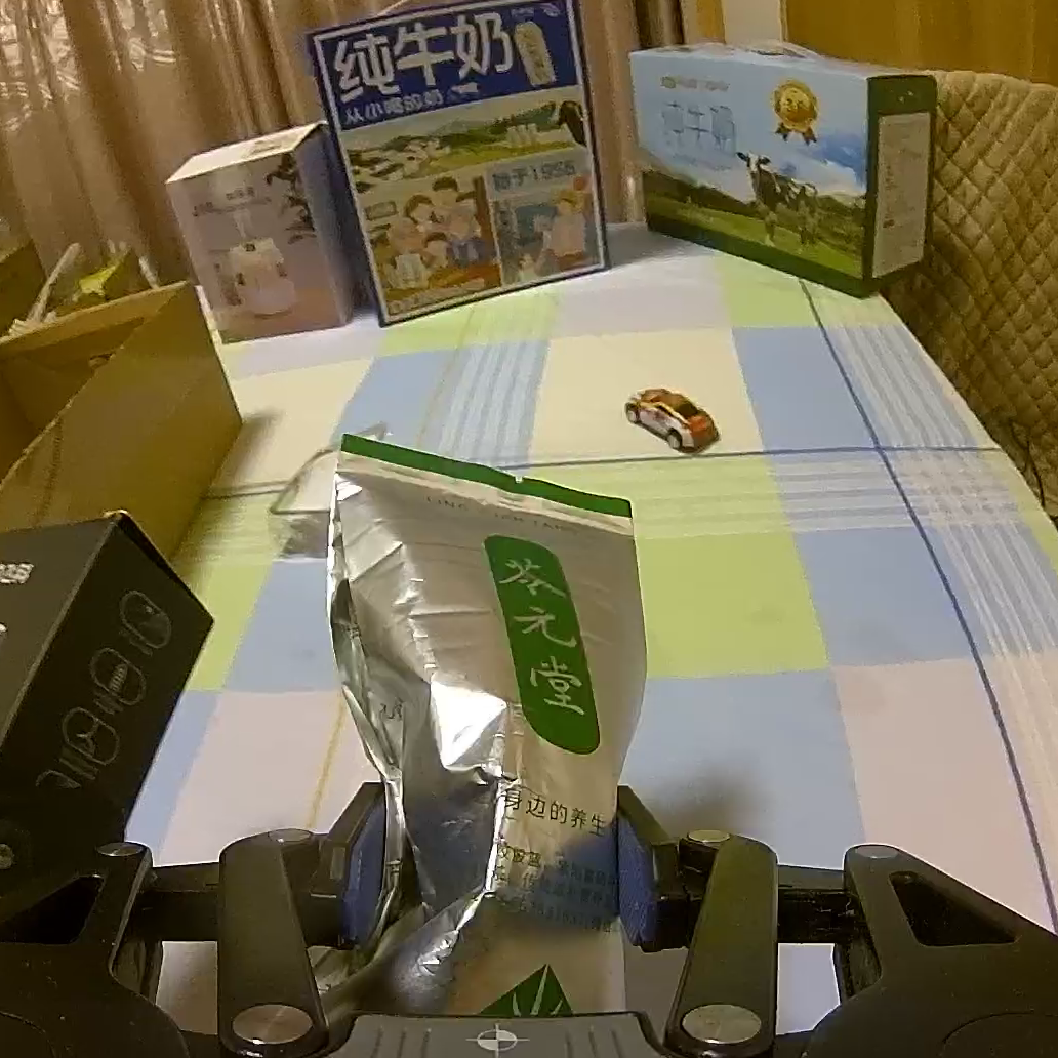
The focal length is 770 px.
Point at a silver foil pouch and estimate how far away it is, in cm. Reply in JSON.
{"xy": [483, 597], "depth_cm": 14.1}
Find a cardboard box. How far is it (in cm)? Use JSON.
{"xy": [790, 157], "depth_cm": 53.8}
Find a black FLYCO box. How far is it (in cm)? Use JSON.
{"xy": [55, 652], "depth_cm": 15.0}
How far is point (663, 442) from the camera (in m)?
0.467
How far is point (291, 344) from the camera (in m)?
0.665
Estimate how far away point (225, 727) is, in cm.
35.7
